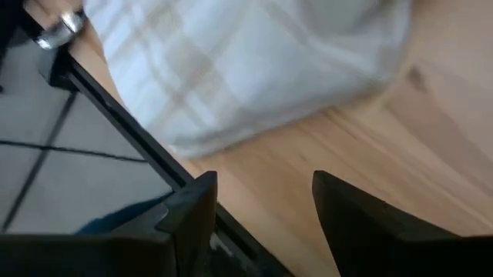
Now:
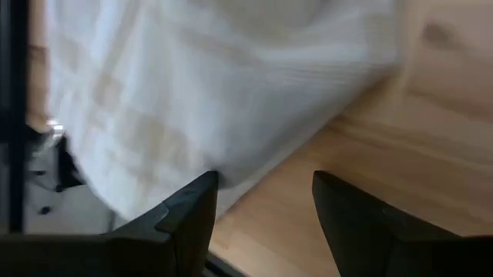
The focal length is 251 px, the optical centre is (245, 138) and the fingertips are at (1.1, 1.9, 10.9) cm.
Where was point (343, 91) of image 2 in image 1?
[350, 88]
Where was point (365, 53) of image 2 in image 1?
[374, 68]
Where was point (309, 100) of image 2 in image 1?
[331, 85]
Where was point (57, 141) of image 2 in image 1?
[67, 40]
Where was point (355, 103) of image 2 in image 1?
[349, 101]
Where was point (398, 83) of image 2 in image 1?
[380, 99]
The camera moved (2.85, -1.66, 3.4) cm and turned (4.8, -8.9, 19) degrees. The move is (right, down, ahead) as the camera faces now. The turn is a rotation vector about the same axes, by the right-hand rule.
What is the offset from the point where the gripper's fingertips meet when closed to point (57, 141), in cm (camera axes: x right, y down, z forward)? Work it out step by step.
Same point in image 1: (67, 40)
Lens distortion: small
Without the rotation = (67, 40) rotated by (-4.8, 8.9, -19) degrees = (106, 121)
Parallax in x = 106 - 57 = 49 px
Pixels from centre = 106 - 245 = -139 px
Depth = (focal length * move right - pixels from centre * move ahead) / parallax = (251 * 2.85 - (-139) * 3.4) / 49 = (715.35 - (-472.6)) / 49 = 1187.95 / 49 = 24.2 cm
Right of the camera: about -18.4 cm
Down from the camera: about 0.4 cm
From the fingertips = (right, down, depth) - fingertips = (-18.4, 0.4, 24.2) - (1.1, 1.9, 10.9) = (-19.5, -1.5, 13.3) cm
If I closed now, would that point be between the fingertips? no
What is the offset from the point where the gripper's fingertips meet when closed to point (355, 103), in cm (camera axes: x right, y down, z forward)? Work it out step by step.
Same point in image 1: (349, 101)
Lens distortion: small
Without the rotation = (349, 101) rotated by (-4.8, 8.9, -19) degrees = (380, 80)
Parallax in x = 380 - 355 = 25 px
Pixels from centre = 380 - 245 = 135 px
Depth = (focal length * move right - pixels from centre * move ahead) / parallax = (251 * 2.85 - 135 * 3.4) / 25 = (715.35 - 459) / 25 = 256.35 / 25 = 10.3 cm
Right of the camera = (x - centre x) * depth / focal length = (355 - 245) * 10.3 / 251 = 4.5 cm
Down from the camera = (y - centre y) * depth / focal length = (103 - 138) * 10.3 / 251 = -1.4 cm
From the fingertips = (right, down, depth) - fingertips = (4.5, -1.4, 10.3) - (1.1, 1.9, 10.9) = (3.4, -3.3, -0.6) cm
If I closed now, would that point be between the fingertips? no
